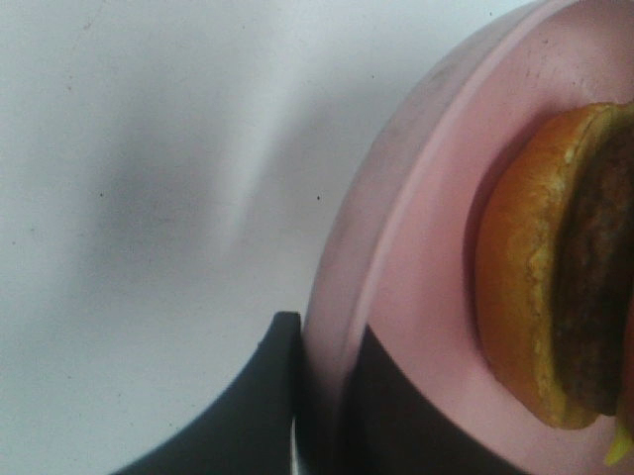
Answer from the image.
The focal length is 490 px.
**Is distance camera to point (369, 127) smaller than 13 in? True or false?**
true

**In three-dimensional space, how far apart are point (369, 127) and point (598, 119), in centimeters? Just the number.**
12.5

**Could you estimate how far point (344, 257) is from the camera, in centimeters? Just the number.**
9.5

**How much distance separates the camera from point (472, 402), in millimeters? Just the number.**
151

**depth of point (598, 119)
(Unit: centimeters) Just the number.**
13.4

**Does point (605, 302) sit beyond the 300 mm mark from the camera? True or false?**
false

